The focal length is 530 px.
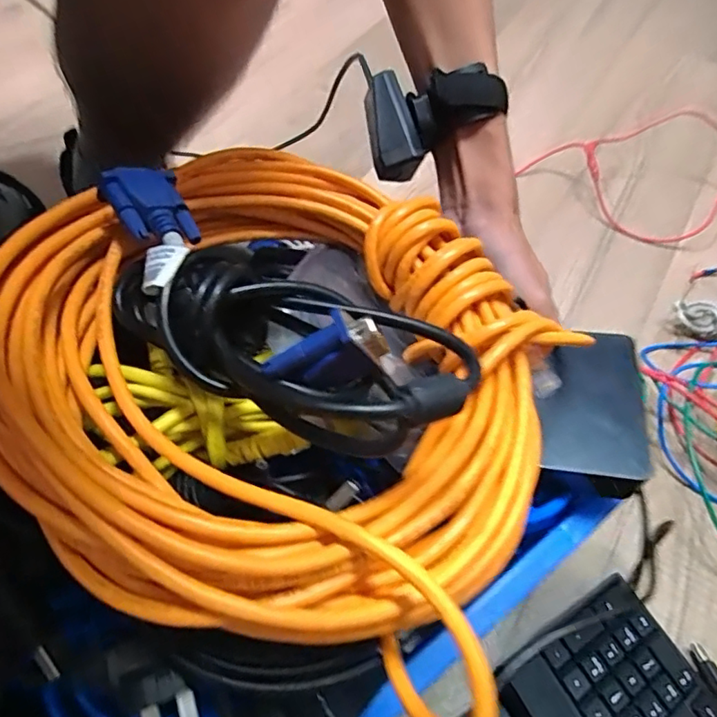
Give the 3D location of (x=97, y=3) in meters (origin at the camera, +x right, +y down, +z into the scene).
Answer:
(-0.142, -0.192, 0.278)

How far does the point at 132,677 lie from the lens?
0.20m

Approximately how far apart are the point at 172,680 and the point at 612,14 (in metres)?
1.13

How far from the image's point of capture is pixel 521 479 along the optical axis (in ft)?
0.69

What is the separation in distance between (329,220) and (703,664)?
0.41m

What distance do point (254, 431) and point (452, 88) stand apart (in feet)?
0.83

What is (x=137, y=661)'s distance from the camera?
0.20 meters

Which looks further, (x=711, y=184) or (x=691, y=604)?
(x=711, y=184)

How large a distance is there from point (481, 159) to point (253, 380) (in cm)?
25.2

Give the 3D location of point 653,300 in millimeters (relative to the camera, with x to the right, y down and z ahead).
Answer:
(315, -62, 588)

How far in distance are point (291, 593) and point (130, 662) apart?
81mm

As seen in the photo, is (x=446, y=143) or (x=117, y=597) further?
(x=446, y=143)

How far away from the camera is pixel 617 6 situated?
0.93m

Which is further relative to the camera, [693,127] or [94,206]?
[693,127]

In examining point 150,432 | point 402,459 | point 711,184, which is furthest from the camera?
point 711,184

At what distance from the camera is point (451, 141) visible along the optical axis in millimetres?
363

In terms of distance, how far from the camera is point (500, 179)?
35.2cm

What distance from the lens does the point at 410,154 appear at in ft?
1.18

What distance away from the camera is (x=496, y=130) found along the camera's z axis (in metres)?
0.35

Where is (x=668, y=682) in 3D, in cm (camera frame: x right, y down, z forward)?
(20.8, 21.9, 37.0)

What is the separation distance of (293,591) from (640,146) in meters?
0.76

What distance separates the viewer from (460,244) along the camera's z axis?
10.33 inches

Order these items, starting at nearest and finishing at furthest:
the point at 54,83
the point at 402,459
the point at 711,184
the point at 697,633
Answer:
the point at 402,459 < the point at 697,633 < the point at 711,184 < the point at 54,83
